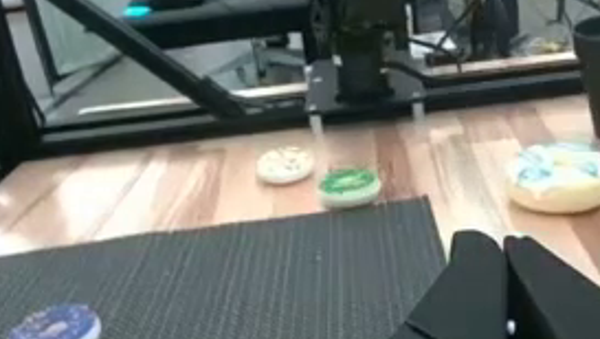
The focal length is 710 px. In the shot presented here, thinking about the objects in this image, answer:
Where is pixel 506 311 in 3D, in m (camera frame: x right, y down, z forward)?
(0.024, 0.016, 0.080)

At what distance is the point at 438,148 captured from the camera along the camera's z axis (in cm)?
64.5

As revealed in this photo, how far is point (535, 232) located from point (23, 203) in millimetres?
449

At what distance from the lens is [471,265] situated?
0.092m

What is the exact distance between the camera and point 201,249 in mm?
533

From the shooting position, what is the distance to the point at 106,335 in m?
0.450

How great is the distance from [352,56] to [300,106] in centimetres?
7.7

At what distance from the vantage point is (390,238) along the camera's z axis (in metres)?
0.500

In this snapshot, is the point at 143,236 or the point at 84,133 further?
the point at 84,133

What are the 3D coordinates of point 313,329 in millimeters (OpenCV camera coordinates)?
(9, 90, 416)

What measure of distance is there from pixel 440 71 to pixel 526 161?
0.303 m

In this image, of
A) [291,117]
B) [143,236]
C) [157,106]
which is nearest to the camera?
[143,236]

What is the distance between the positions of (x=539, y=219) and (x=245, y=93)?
1.427ft

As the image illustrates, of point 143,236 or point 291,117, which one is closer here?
point 143,236

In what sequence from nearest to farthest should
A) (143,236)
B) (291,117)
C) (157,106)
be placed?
(143,236) < (291,117) < (157,106)

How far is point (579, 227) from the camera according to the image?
0.466m

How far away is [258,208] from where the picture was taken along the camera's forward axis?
1.934ft

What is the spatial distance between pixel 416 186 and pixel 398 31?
237 millimetres

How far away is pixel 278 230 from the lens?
54.2cm

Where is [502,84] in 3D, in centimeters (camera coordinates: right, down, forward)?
(22.0, -9.2, 74.9)

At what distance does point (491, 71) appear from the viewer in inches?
30.85

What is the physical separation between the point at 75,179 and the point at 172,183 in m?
0.109
